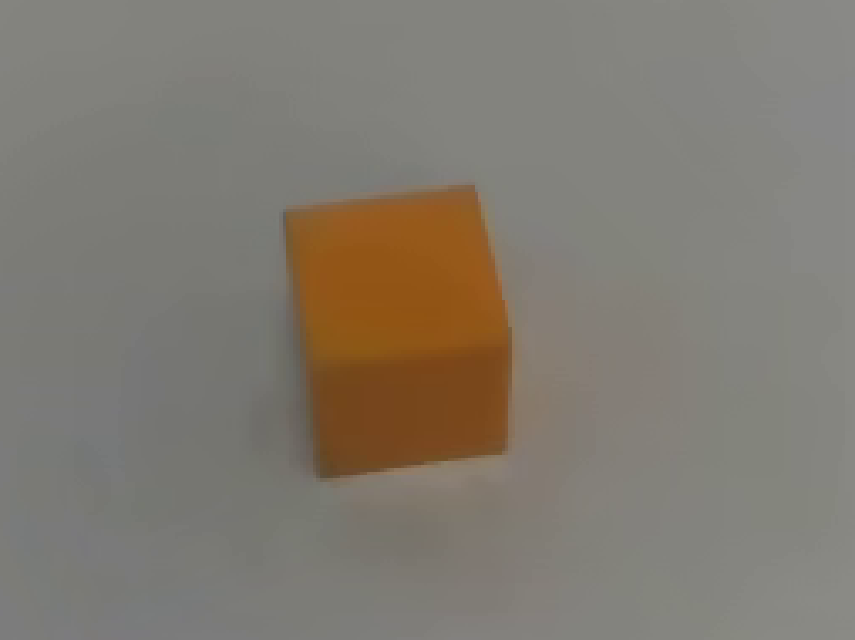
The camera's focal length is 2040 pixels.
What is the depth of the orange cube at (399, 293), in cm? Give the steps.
Physical size: about 5.2 cm
Opposite edges: (386, 195), (422, 462)
Size in the image = sqrt((422 - 386)^2 + (462 - 195)^2) = 269 px
Distance = focal length * physical size / size in the image = 2040 * 5.2 / 269 = 39.4 cm
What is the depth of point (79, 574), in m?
0.388
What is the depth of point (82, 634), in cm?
38.0
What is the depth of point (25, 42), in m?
0.477
